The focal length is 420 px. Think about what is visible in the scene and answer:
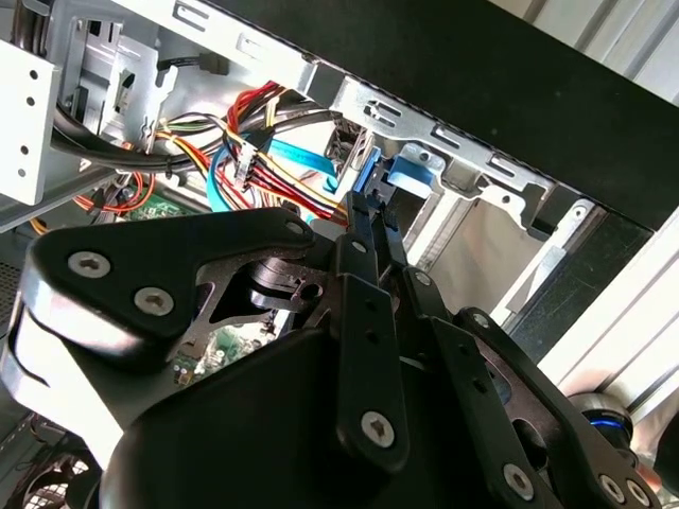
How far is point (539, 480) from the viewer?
7.0cm

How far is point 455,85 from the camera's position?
0.426 feet

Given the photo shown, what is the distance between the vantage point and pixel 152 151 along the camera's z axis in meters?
0.27

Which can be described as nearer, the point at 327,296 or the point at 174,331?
the point at 174,331

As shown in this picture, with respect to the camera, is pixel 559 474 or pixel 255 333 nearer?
pixel 559 474

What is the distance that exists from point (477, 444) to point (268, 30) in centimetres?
12.4

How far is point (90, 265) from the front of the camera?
0.07 m

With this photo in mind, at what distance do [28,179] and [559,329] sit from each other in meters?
0.22

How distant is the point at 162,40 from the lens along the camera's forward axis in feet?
0.93

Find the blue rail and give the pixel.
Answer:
(367, 169)

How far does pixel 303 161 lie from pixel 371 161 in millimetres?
50

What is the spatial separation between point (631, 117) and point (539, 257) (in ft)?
0.18

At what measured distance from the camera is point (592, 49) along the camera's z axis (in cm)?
27.5

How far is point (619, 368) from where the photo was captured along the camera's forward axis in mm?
377

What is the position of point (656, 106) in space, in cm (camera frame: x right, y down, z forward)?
(9.8, -4.5, 12.8)

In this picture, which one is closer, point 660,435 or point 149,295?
point 149,295

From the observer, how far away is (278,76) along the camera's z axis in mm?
138

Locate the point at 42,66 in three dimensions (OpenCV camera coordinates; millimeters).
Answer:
(-106, -67, 148)
